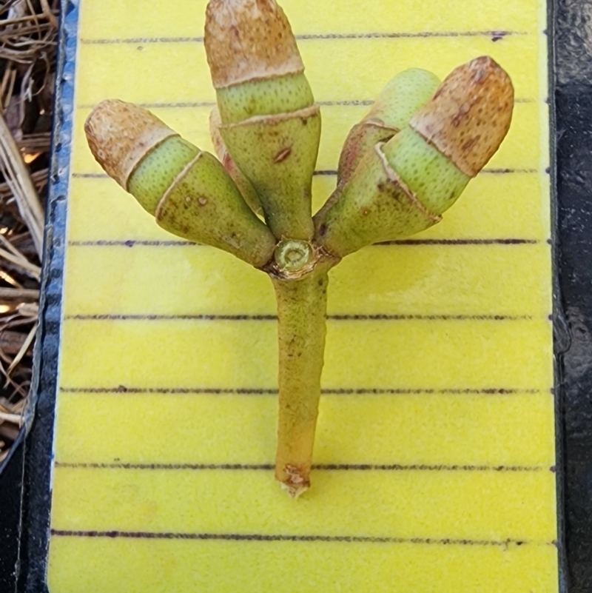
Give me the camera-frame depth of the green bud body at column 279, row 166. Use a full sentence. The range from the camera to the green bud body at column 279, row 166 is 8.5 cm.
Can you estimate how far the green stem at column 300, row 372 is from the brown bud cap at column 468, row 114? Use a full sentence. Taking depth into account, the brown bud cap at column 468, row 114 and the green stem at column 300, row 372 are 2.6 cm apart.
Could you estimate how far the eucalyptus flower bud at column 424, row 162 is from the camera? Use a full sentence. From the lens, the eucalyptus flower bud at column 424, row 162 is about 8.3 cm away.
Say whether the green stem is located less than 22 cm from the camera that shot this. Yes.
